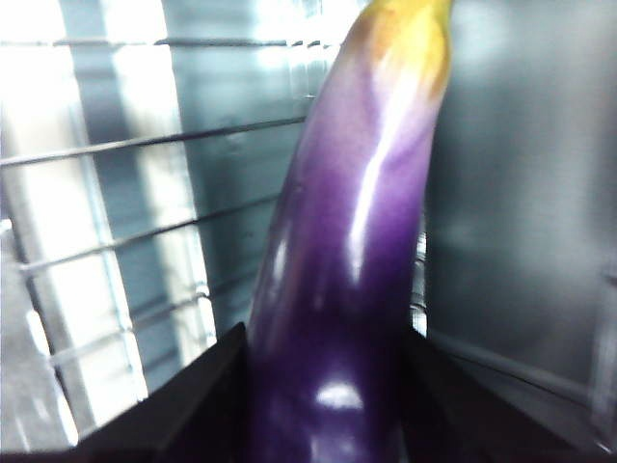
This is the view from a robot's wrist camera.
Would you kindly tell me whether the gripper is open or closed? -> The gripper appears to be closed around the object between its fingers.
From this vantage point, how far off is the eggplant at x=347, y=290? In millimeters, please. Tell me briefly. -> Estimated at 89 mm.
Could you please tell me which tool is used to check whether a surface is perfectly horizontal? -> A spirit level.
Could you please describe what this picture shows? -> A long, shiny purple object that looks like an eggplant, with a yellowish tip, is seen close up between dark gripper fingers, with a metal wire rack behind it.
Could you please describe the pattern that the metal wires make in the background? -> The wires form a series of roughly parallel lines, like a rack or basket.
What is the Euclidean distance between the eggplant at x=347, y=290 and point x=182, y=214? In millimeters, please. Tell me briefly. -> About 127 mm apart.
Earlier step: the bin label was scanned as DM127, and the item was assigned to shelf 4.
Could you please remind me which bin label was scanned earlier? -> The bin label scanned earlier was DM127.
